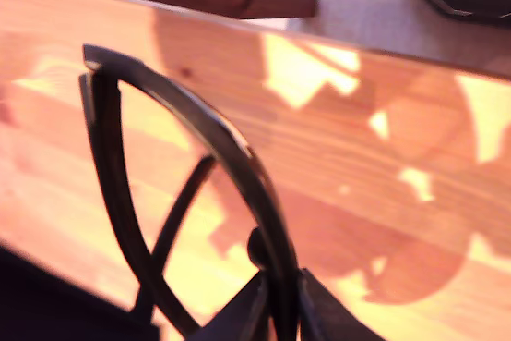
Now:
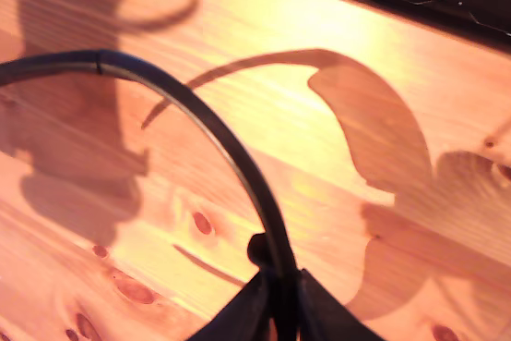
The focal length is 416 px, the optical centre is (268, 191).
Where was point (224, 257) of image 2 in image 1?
hidden
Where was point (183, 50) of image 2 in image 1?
[295, 134]
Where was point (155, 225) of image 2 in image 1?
hidden
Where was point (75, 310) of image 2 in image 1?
out of view
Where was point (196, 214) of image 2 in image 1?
hidden
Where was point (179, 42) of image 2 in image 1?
[291, 128]
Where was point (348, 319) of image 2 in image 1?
on the gripper
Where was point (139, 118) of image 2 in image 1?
hidden
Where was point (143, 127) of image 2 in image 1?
hidden
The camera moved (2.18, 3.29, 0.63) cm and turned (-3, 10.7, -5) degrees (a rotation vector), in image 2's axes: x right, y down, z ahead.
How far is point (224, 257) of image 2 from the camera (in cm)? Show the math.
Same point in image 1: hidden, so can't triangulate
Depth by eye: about 27.5 cm
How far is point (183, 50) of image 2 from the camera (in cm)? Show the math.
Same point in image 1: (295, 134)
Lens distortion: small
Without the rotation = (295, 134) rotated by (3, -10.7, 5) degrees = (223, 110)
Parallax in y = 110 - 50 = 60 px
Pixels from centre = 110 - 191 = -81 px
Depth = (focal length * move down - pixels from centre * move ahead) / parallax = (416 * 3.29 - (-81) * 0.63) / 60 = (1368.64 - (-51.03)) / 60 = 1419.67 / 60 = 23.7 cm
